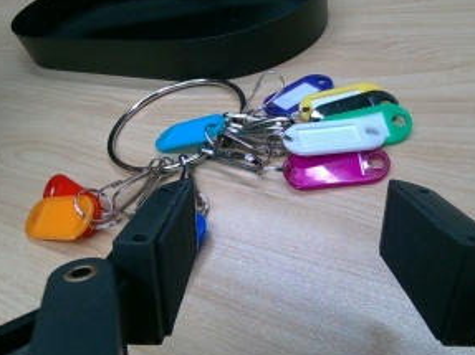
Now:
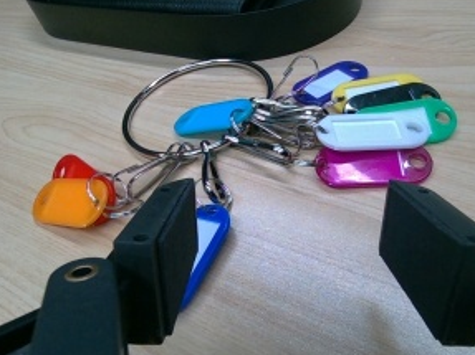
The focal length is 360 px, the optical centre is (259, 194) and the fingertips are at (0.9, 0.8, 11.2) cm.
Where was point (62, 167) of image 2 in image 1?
[51, 186]
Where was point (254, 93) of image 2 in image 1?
[228, 108]
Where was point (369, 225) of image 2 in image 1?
[334, 222]
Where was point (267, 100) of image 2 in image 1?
[240, 114]
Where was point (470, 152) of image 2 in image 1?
[425, 150]
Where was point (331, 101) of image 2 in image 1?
[298, 111]
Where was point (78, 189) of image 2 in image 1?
[66, 205]
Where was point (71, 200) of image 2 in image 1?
[60, 216]
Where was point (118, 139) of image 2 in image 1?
[103, 158]
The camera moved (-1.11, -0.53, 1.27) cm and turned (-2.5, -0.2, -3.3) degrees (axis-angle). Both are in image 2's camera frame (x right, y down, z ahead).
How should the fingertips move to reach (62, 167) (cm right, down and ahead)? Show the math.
In image 1: (51, 186)
Lens distortion: small
Corrected for the turn = (51, 186) rotated by (2.5, 0.2, 3.3) degrees = (53, 158)
Parallax in x = 53 - 62 = -9 px, too small to triangulate
Depth ≈ 16.8 cm
Right of the camera = (x - centre x) × depth / focal length = (62 - 259) × 16.8 / 360 = -9.2 cm
Down from the camera = (y - centre y) × depth / focal length = (167 - 194) × 16.8 / 360 = -1.3 cm
Offset = (right, down, depth) - fingertips = (-9.2, -1.3, 16.8) - (0.9, 0.8, 11.2) = (-10.1, -2.1, 5.6) cm
Between the fingers? no
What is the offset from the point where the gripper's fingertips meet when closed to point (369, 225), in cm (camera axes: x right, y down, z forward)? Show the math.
In image 1: (334, 222)
Lens distortion: small
Corrected for the turn = (334, 222) rotated by (2.5, 0.2, 3.3) degrees = (334, 211)
Parallax in x = 334 - 369 = -35 px
Pixels from centre = 334 - 259 = 75 px
Depth = (focal length × move right - pixels from centre × move ahead) / parallax = (360 × (-1.11) - 75 × 1.27) / (-35) = (-399.6 - 95.25) / (-35) = -494.85 / (-35) = 14.1 cm
Right of the camera = (x - centre x) × depth / focal length = (369 - 259) × 14.1 / 360 = 4.3 cm
Down from the camera = (y - centre y) × depth / focal length = (225 - 194) × 14.1 / 360 = 1.2 cm
Offset = (right, down, depth) - fingertips = (4.3, 1.2, 14.1) - (0.9, 0.8, 11.2) = (3.4, 0.4, 2.9) cm
Between the fingers? no
